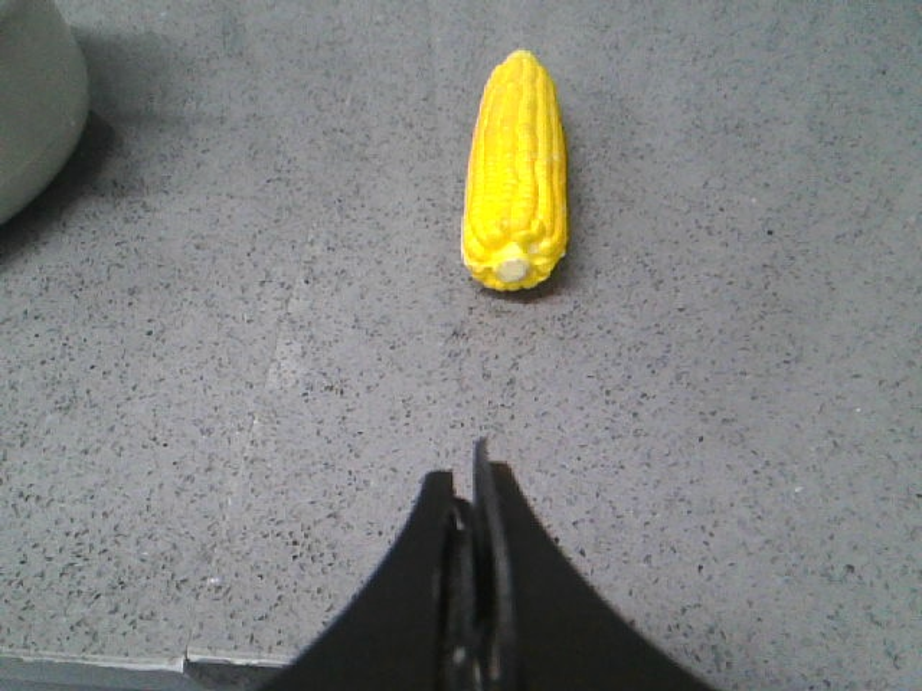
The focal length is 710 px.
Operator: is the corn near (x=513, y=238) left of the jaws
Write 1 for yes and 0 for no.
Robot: 0
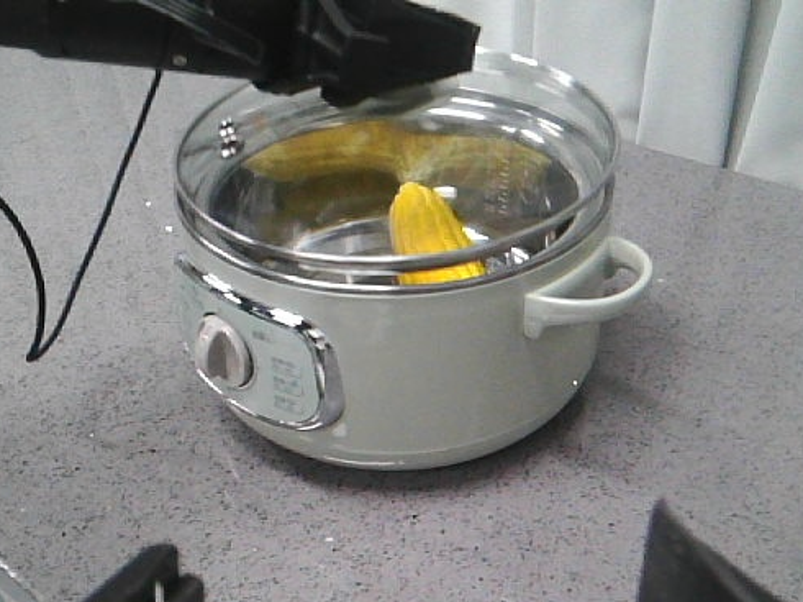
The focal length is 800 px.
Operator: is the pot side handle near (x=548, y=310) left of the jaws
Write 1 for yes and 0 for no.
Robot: 0
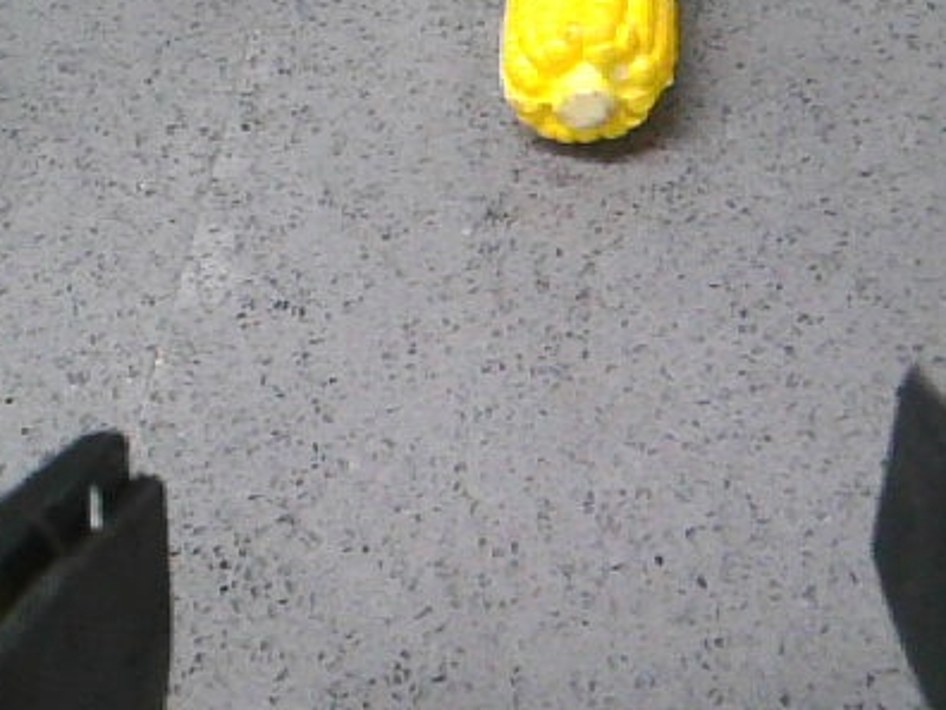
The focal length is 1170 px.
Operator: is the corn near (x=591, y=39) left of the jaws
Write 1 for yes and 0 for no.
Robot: 0
